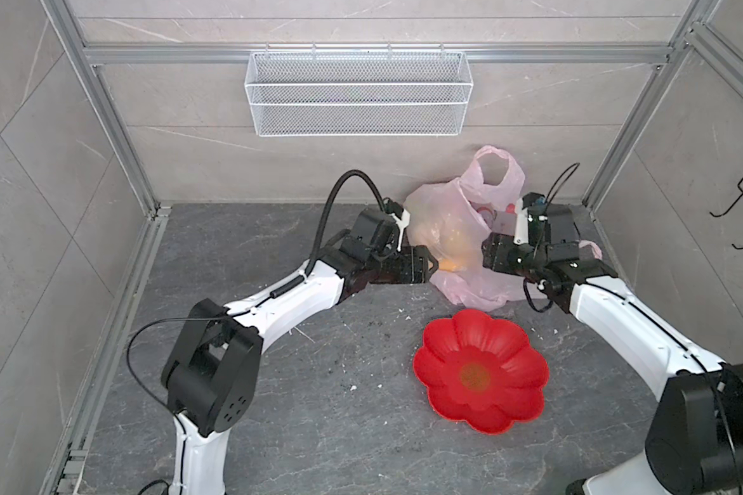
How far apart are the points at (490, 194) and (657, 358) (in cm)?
62.5
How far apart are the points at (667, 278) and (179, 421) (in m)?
0.997
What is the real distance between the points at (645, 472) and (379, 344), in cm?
52.5
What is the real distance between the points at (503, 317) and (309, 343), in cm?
42.6
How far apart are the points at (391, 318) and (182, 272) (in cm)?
50.2
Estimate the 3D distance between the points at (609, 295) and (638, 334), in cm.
7.3
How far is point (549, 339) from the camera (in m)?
0.983
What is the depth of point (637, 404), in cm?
89.4
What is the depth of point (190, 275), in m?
1.086
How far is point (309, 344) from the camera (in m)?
0.972
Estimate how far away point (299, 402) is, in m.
0.894
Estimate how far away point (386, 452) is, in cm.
83.3
